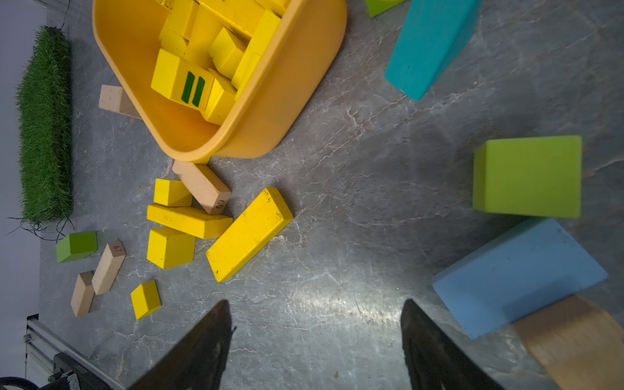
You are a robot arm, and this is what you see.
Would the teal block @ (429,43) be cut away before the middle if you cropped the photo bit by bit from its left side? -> no
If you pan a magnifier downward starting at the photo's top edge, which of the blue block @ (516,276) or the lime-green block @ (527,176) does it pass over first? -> the lime-green block
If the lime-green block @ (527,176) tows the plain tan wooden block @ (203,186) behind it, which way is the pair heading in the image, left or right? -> right
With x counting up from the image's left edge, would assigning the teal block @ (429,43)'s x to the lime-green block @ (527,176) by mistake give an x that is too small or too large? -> too small
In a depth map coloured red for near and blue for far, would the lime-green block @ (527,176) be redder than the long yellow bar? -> yes
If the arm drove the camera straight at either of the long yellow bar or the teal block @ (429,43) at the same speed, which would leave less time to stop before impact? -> the teal block
